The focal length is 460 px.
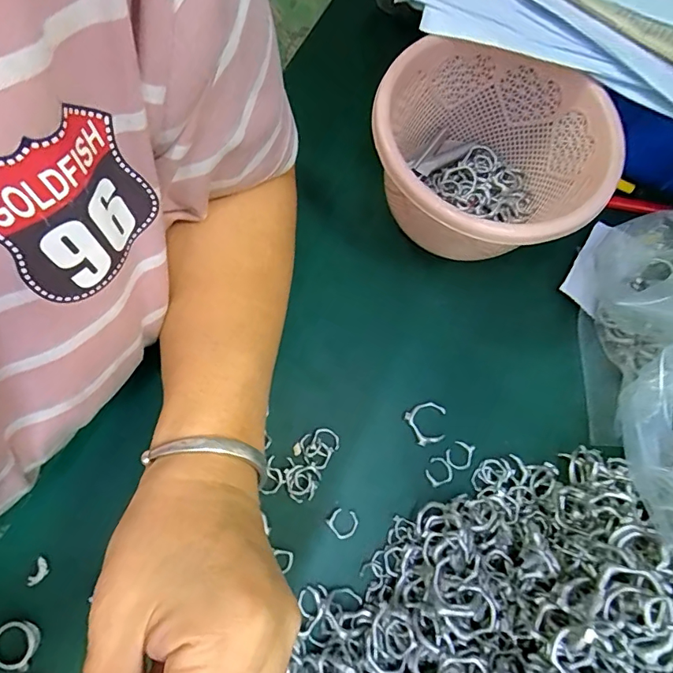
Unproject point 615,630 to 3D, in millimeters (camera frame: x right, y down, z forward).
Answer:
(117, 123, 195)

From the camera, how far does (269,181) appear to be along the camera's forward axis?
0.804 feet

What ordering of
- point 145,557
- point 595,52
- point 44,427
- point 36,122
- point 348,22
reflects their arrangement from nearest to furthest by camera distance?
point 36,122
point 145,557
point 44,427
point 595,52
point 348,22

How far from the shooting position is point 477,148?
35.6 cm

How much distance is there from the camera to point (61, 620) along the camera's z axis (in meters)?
0.25

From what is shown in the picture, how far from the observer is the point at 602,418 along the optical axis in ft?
1.06

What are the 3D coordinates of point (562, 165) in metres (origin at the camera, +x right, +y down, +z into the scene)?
(0.156, -0.118, 0.319)

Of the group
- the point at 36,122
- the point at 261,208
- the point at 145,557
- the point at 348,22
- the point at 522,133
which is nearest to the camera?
the point at 36,122

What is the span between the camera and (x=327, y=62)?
530mm

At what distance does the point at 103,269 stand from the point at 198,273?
57 millimetres

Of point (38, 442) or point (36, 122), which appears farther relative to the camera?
point (38, 442)

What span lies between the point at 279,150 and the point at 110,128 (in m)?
0.10

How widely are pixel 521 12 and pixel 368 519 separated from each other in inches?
13.27

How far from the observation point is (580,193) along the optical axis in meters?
0.30

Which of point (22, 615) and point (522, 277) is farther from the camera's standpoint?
point (522, 277)

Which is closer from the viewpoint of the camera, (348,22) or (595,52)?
(595,52)

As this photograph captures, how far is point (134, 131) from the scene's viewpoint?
0.500 ft

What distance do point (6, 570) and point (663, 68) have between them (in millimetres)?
485

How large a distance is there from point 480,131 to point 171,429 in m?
0.31

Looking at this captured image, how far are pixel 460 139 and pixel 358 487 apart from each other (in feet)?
0.90

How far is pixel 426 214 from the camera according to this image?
26.5 centimetres

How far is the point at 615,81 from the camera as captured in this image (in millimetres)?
281

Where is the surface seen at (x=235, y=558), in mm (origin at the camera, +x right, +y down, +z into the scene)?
(-34, 74, 153)
